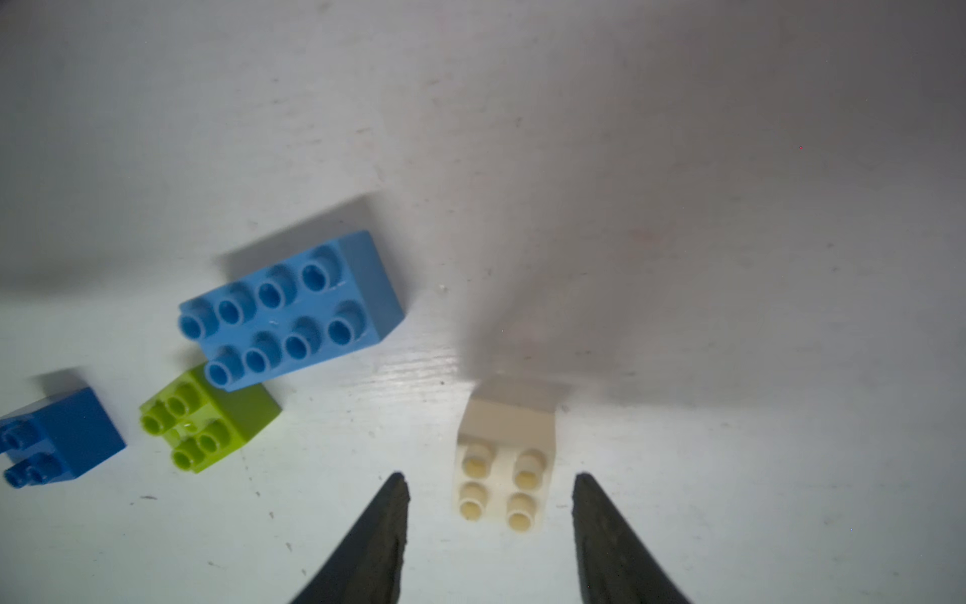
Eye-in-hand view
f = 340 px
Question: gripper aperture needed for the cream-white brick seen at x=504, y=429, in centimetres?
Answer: roughly 3.2 centimetres

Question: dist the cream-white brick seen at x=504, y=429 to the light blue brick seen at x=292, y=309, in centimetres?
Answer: roughly 7.7 centimetres

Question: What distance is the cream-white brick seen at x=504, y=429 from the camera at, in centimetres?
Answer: roughly 11.4 centimetres

